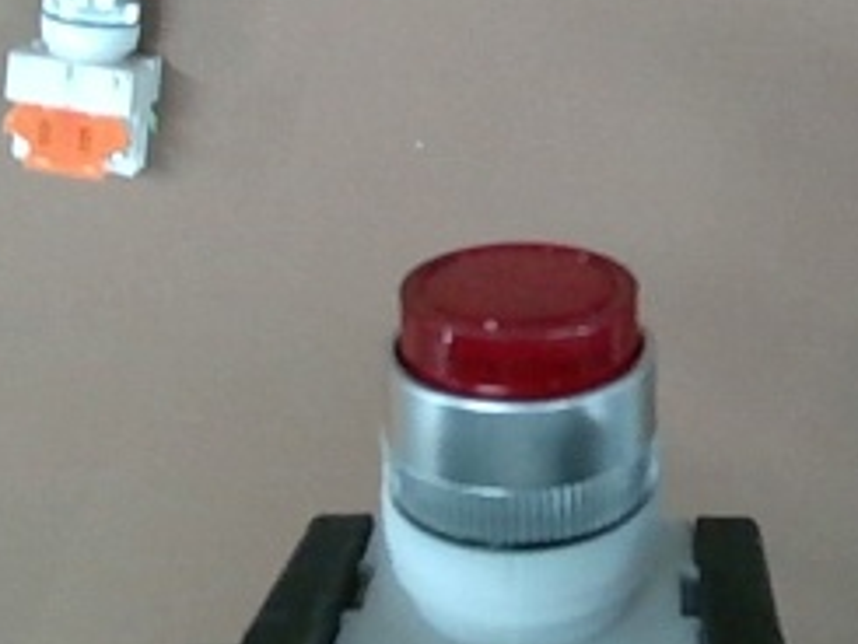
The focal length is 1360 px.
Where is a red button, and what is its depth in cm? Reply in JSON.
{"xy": [499, 320], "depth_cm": 12.5}
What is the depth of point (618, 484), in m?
0.128
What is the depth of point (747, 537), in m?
0.155
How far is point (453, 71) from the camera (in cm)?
42.3
